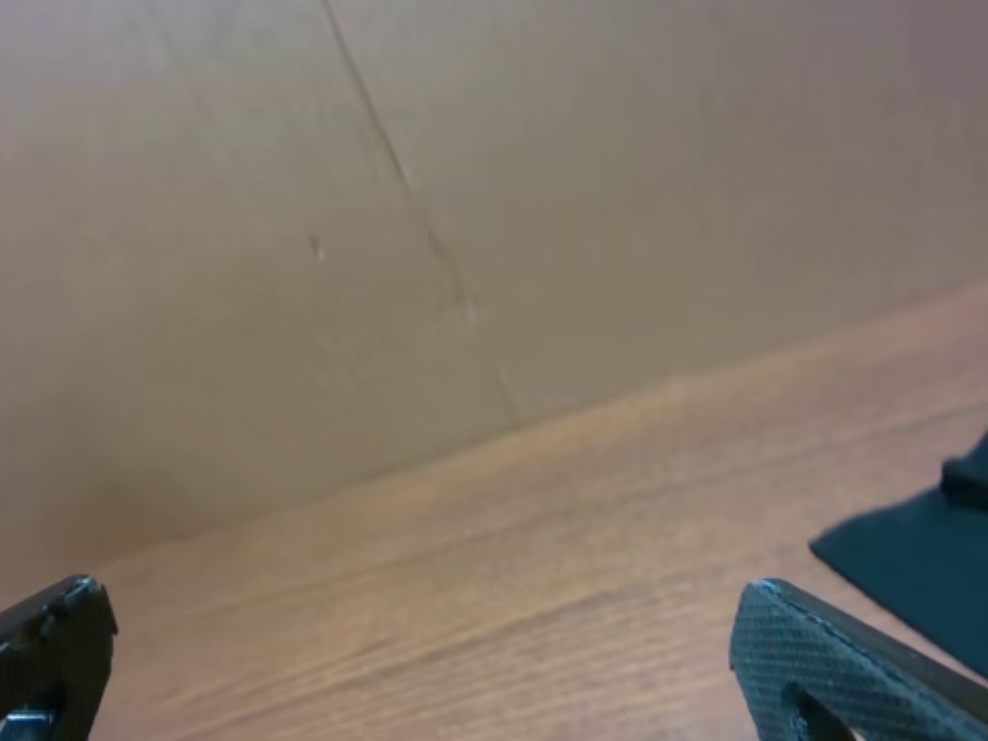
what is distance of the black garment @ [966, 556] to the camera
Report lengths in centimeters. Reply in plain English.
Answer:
31.7 cm or so.
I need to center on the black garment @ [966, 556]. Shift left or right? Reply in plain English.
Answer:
Right.
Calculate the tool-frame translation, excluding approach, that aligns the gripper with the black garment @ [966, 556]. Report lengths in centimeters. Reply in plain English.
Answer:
It's 26.0 cm to the right and 14.3 cm down in the gripper's frame.
